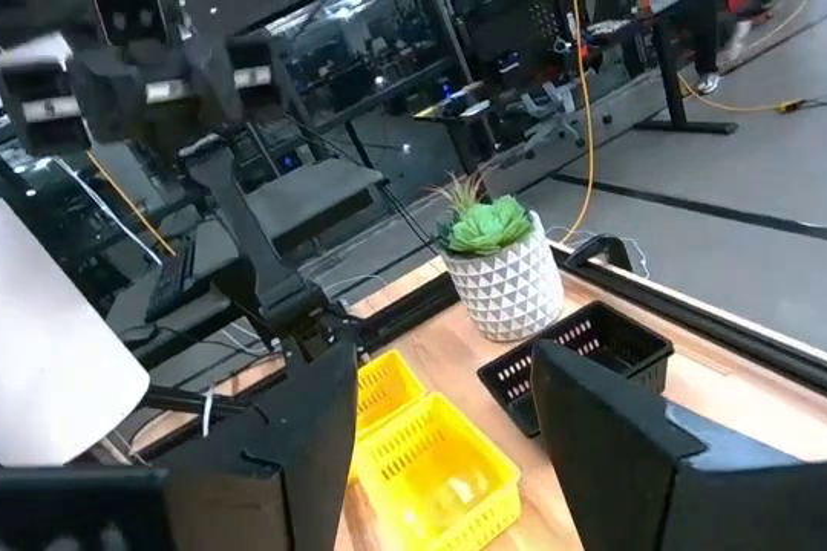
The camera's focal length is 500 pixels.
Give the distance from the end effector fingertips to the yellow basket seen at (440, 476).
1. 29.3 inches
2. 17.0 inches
2. 17.0 inches
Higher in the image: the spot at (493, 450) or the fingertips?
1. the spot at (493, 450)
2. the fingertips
2. the fingertips
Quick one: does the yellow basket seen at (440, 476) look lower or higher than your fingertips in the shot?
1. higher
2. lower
2. lower
